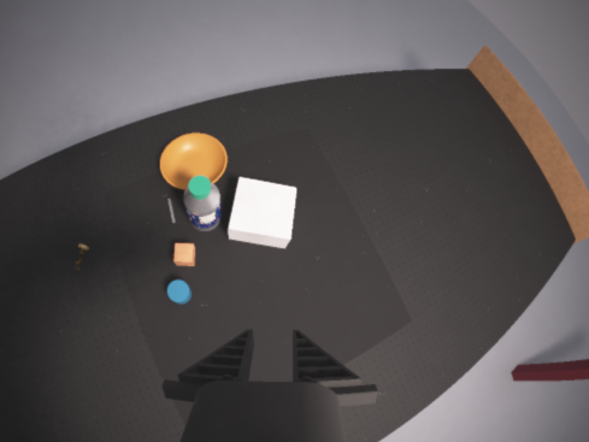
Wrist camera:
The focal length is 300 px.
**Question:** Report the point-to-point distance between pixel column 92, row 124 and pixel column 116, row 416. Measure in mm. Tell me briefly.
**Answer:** 1343 mm or so.

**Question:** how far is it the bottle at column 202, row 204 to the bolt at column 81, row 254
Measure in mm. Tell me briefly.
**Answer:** Around 231 mm.

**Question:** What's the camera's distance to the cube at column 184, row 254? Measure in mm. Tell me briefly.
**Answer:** Estimated at 418 mm.

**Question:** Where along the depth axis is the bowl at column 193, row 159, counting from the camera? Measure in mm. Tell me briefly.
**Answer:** 505 mm or so.

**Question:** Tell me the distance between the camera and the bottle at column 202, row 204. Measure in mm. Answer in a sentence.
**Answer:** It's about 391 mm away.

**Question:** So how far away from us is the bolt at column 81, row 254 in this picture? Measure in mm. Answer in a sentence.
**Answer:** The camera is 394 mm from the bolt at column 81, row 254.

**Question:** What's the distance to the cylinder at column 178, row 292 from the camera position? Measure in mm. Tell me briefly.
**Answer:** 398 mm, roughly.

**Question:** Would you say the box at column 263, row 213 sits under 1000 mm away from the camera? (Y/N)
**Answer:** Y.

